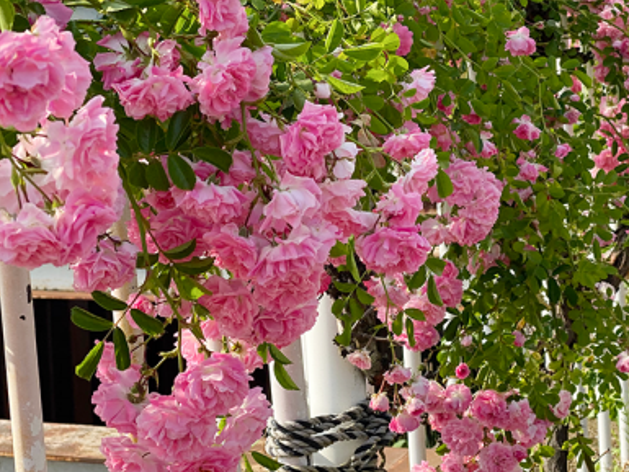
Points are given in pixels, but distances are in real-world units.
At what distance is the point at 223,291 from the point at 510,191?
0.72 meters

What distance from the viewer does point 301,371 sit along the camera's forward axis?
1432 mm

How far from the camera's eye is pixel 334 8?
1166 millimetres

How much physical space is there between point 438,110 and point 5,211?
79 cm

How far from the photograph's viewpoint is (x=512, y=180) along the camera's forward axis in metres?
1.34

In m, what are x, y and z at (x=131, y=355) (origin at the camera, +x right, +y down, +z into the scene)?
(-0.18, 0.12, 0.90)

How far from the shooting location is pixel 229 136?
2.38 ft

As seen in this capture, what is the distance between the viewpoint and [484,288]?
56.6 inches

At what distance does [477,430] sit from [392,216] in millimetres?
911

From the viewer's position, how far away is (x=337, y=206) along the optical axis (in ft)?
2.46

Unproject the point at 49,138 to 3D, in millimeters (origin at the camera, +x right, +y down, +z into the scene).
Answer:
(-161, -60, 556)

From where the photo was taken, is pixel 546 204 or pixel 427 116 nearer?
pixel 427 116

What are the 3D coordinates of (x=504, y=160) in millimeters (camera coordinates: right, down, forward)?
(286, -113, 1333)

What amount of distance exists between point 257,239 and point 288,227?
0.03m

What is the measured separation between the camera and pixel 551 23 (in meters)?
1.95

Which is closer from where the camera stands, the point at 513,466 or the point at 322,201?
the point at 322,201

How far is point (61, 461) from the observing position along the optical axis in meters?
2.37

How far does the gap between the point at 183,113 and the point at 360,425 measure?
88 cm

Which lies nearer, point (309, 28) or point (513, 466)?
point (309, 28)

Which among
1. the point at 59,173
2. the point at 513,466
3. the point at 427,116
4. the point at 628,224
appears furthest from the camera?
the point at 628,224

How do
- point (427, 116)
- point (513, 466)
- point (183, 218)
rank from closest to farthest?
point (183, 218) → point (427, 116) → point (513, 466)

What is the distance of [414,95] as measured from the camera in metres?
1.00

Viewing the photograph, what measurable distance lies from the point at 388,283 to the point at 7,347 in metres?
0.44
